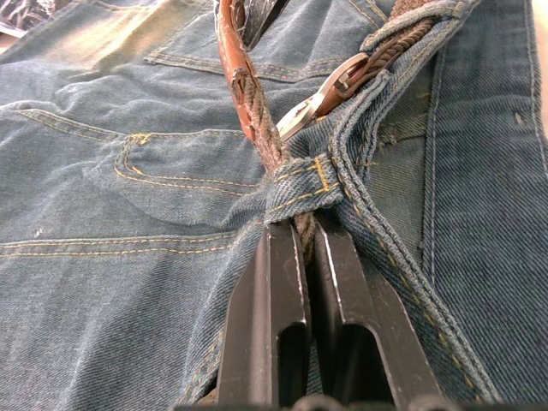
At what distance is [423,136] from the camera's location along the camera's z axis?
0.497 ft

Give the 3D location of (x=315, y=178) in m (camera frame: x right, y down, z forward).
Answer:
(0.011, -0.007, 0.088)

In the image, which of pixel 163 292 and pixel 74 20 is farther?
pixel 74 20

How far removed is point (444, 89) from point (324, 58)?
0.255ft

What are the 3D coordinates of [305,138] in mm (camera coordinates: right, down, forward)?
(11, -22, 113)

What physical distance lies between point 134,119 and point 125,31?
145 millimetres

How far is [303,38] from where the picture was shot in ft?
0.750

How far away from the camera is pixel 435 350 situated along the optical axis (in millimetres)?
76

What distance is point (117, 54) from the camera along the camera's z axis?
289mm

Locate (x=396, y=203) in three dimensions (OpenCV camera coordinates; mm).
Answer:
(48, -1, 132)

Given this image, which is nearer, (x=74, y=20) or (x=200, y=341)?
(x=200, y=341)

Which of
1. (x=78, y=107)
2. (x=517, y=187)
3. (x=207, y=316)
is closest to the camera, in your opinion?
(x=207, y=316)

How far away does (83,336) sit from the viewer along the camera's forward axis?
0.485 feet

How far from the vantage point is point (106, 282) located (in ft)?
0.527

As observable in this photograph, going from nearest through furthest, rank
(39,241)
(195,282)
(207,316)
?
1. (207,316)
2. (195,282)
3. (39,241)

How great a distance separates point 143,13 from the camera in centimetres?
32.9

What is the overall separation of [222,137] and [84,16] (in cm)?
29.7

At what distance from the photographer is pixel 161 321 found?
0.143 meters

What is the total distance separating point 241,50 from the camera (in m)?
0.121

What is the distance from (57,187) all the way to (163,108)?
0.082 metres

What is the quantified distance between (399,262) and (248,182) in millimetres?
102

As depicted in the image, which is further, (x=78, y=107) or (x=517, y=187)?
(x=78, y=107)

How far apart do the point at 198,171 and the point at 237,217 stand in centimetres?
4.3
